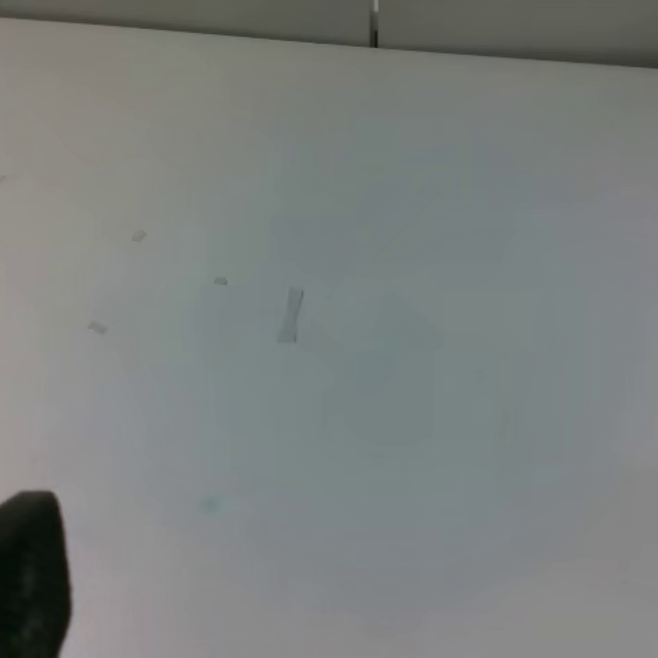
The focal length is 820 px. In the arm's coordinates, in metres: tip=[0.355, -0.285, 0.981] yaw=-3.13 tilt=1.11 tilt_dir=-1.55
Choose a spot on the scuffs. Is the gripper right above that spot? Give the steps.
Scuffs: pixel (289, 313)
Where the gripper would land: below the picture
Offset right in the picture ≈ -0.045 m
Offset up in the picture ≈ 0.275 m
Picture right, in the arm's axes = (cos(yaw), sin(yaw)) = (cos(-3.13), sin(-3.13)) = (-1.000, -0.012)
Picture up, in the arm's axes = (-sin(yaw), cos(yaw)) = (0.012, -1.000)
Move = offset right × picture right + offset up × picture up = -0.045 × (-1.000, -0.012) + 0.275 × (0.012, -1.000) = (0.048, -0.274) m
Target = tip + move = (0.355, -0.285) + (0.048, -0.274) = (0.403, -0.559) m
Length of the move = √(0.048² + (-0.274)²) = 0.278 m
Lined up (within 0.02 m)? 0.278 ≥ 0.02, so no
